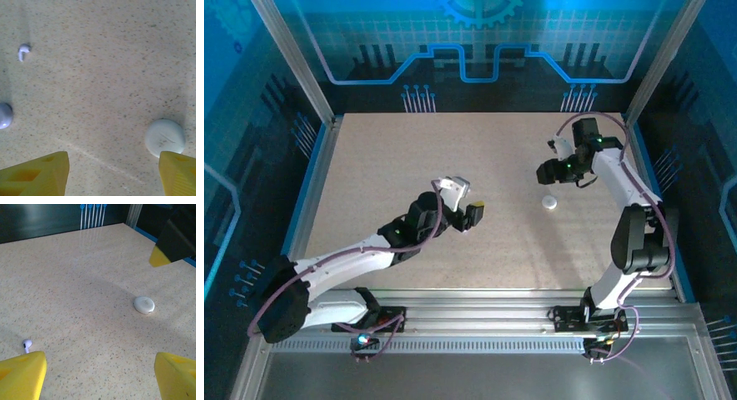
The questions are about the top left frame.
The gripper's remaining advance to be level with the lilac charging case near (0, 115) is 6.9 in.
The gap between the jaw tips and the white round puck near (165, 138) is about 4.6 in.
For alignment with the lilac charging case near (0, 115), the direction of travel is left.
